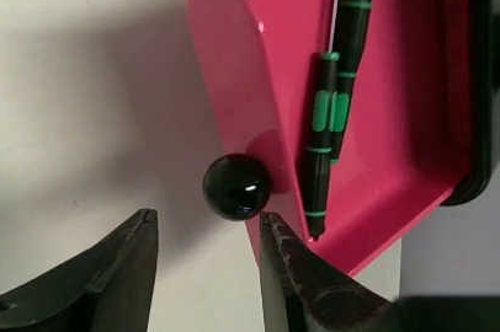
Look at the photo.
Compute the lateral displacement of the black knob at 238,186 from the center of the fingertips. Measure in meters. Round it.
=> Around 0.01 m to the right.
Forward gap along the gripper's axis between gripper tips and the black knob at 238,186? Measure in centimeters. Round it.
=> The black knob at 238,186: 5 cm.
